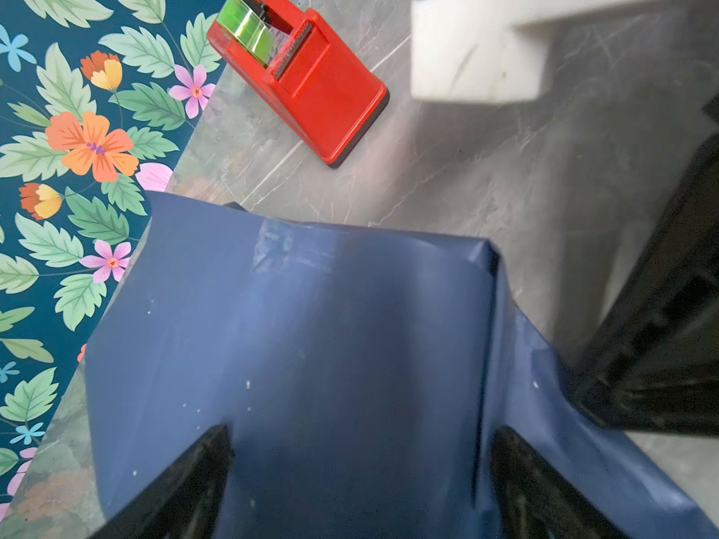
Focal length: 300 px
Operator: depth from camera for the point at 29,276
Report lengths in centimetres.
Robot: It's 37.5 cm away.
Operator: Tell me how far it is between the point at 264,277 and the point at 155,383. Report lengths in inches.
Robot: 2.8 in or so.
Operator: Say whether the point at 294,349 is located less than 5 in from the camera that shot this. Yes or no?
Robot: yes
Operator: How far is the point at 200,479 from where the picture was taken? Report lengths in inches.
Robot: Close to 3.1 in.
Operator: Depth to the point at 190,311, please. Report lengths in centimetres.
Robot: Close to 13.0 cm.
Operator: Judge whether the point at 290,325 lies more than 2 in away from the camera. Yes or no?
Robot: yes
